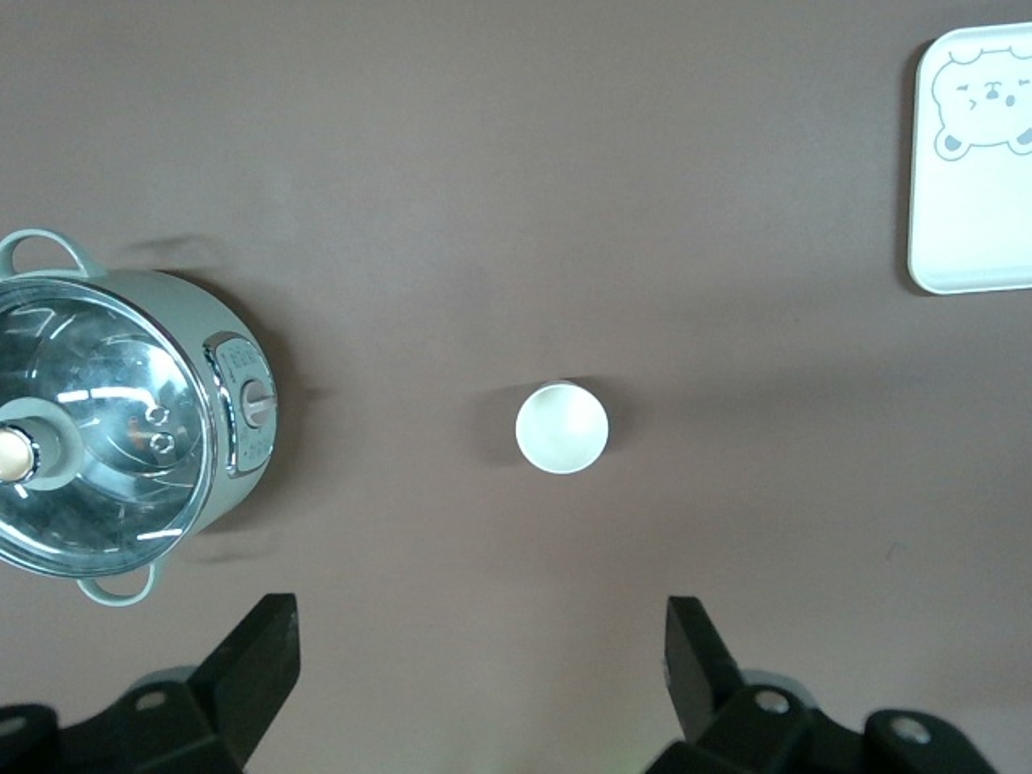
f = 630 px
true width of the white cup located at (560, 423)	3.3 inches
